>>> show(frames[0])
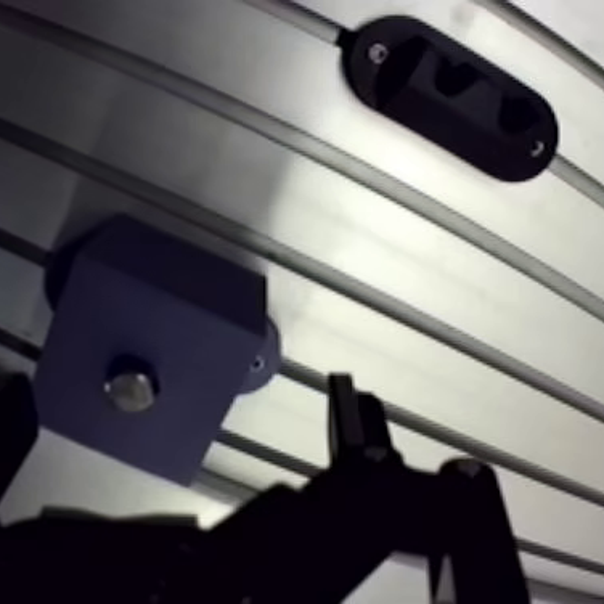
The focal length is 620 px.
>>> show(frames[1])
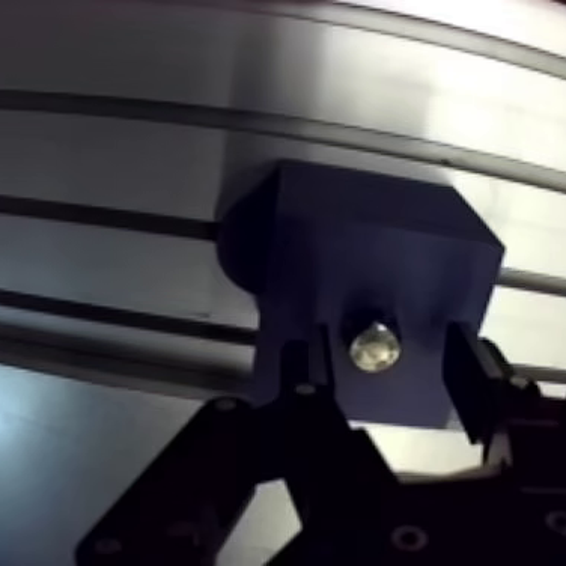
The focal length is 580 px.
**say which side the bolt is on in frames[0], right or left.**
left

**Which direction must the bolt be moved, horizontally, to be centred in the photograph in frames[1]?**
left

